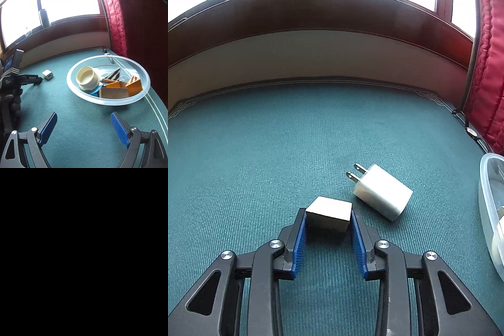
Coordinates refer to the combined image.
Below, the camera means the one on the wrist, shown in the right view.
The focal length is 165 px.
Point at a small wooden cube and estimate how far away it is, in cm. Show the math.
Position in the image: (329, 214)
Endpoints: (306, 209), (350, 219)
Apparent size = √((350 - 306)² + (219 - 209)²) = 45 px
Actual size ≈ 3.1 cm
Distance from the camera = focal length × actual size / apparent size = 165 × 3.1 / 45 = 11.4 cm
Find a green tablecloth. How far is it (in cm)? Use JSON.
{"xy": [248, 162], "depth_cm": 16.5}
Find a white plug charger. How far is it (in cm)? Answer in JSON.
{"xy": [381, 192], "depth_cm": 12.4}
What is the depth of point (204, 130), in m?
0.201
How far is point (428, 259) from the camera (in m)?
0.061
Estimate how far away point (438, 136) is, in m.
0.223
